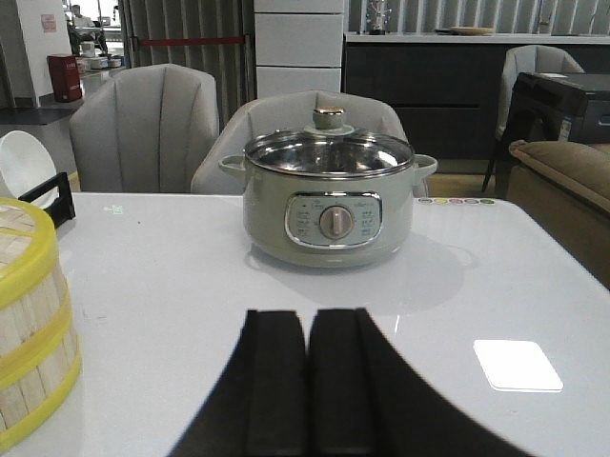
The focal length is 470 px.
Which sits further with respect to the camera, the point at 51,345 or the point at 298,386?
the point at 51,345

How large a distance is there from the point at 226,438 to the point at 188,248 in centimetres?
63.2

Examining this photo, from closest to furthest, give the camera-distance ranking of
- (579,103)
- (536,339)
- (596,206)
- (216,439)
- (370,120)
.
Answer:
(216,439), (536,339), (370,120), (596,206), (579,103)

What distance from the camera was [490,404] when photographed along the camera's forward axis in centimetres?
41.3

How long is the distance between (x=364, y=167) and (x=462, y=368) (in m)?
0.253

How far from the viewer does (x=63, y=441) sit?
37.5cm

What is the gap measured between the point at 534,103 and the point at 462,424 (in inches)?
87.61

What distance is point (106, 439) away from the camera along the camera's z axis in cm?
37.7

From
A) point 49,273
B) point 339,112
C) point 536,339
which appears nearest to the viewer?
point 49,273

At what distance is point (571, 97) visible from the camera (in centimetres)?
170.3

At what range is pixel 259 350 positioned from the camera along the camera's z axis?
98 mm

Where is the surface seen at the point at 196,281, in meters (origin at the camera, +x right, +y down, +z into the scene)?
(-0.135, 0.082, 0.601)

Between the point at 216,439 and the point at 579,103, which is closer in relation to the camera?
the point at 216,439

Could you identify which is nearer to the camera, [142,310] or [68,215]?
[142,310]

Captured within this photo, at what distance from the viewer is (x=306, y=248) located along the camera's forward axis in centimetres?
58.3

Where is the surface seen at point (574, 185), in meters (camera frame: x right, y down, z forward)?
(0.758, -0.090, 1.319)

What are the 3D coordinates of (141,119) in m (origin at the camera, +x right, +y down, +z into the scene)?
(-0.532, -0.325, 1.563)

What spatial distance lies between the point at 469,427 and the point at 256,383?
1.48 inches

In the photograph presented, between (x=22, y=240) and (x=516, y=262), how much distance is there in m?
0.594

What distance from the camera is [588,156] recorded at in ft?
4.440

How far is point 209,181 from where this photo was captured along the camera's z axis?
3.155 ft

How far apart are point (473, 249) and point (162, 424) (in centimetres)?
48.9

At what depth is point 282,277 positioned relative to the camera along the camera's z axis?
61.0cm
